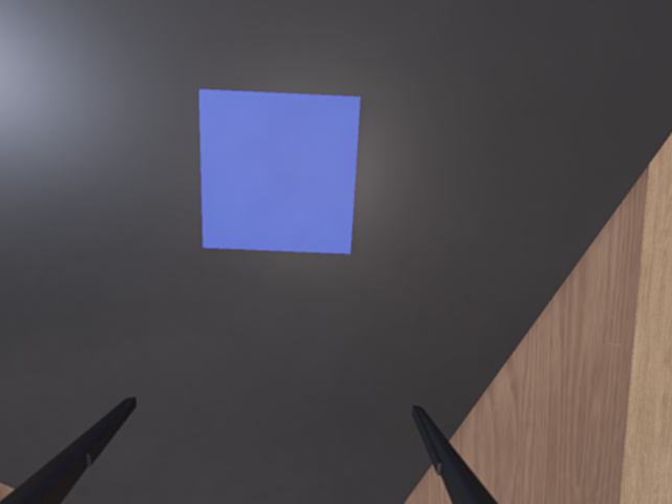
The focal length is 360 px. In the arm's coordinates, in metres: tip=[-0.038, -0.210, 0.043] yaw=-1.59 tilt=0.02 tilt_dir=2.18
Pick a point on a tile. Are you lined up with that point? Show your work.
Tile: at (277, 170)
Spot straight below the gripper: (290, 319)
Gap right in the image ≈ -0.010 m
Gap up in the image ≈ 0.087 m
Image right, in the arm's axes = (cos(yaw), sin(yaw)) = (cos(-1.59), sin(-1.59)) = (-0.019, -1.000)
Image up, in the arm's axes = (-sin(yaw), cos(yaw)) = (1.000, -0.019)
Move = gap right × image right + gap up × image up = -0.010 × (-0.019, -1.000) + 0.087 × (1.000, -0.019) = (0.087, 0.008) m
Goal = tip + move = (-0.038, -0.210) + (0.087, 0.008) = (0.049, -0.202) m
Distance to move = √(0.087² + 0.008²) = 0.087 m
Lined up (within 0.02 m)? 0.087 ≥ 0.02, so no
